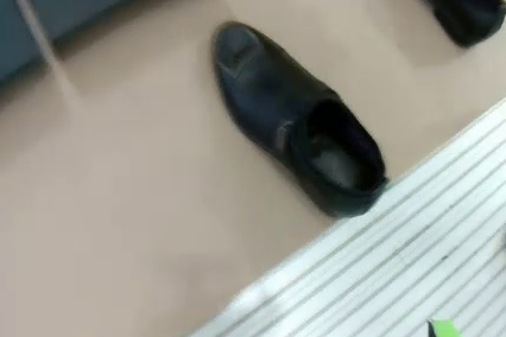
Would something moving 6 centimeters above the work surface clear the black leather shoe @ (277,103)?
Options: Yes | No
No
